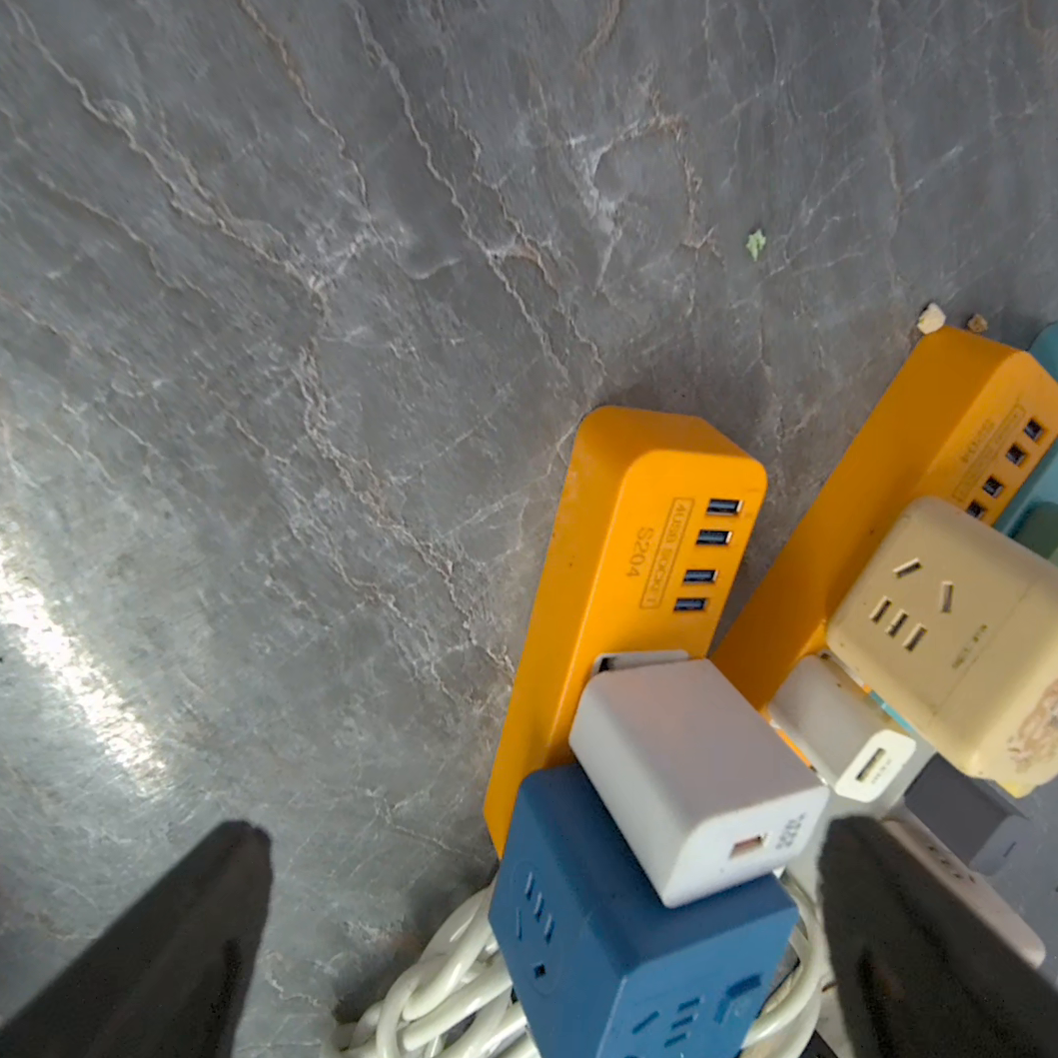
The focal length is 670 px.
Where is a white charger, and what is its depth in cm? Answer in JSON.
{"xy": [714, 797], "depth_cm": 16.2}
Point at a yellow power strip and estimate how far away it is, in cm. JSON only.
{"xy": [660, 498], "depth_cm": 18.2}
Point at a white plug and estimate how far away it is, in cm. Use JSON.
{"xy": [827, 718], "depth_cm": 21.7}
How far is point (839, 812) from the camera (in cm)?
29.7
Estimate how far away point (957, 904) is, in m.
0.07
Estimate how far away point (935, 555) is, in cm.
19.9
